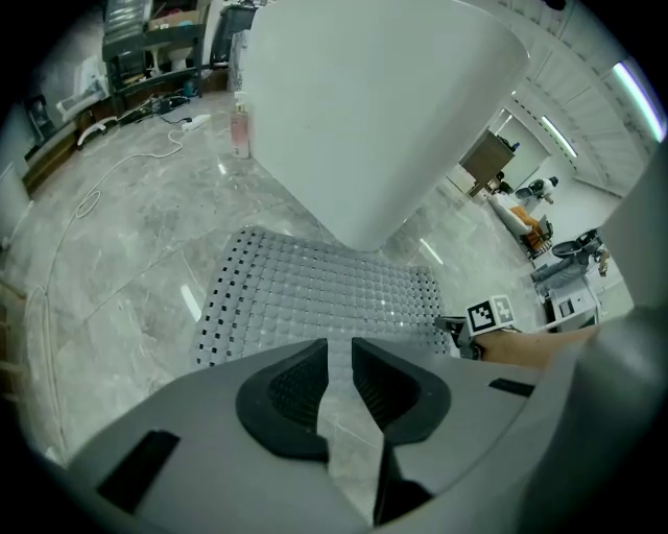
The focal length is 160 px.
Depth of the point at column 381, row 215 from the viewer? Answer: 36 centimeters
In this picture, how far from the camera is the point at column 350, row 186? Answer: 35 centimeters
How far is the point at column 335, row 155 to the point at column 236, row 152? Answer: 48 centimeters
